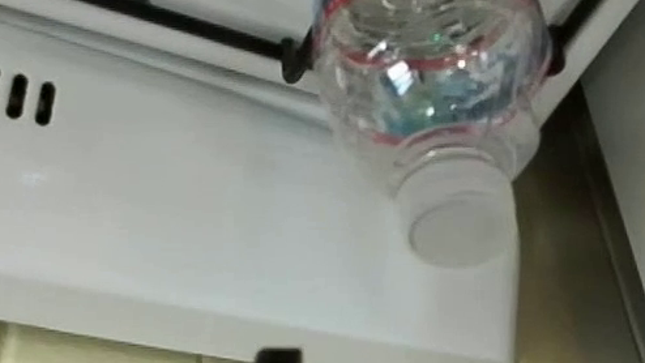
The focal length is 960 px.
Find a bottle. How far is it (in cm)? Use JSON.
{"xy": [430, 33], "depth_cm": 23.5}
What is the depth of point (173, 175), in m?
0.40
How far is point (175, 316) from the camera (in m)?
0.39
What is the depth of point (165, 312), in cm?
38.6
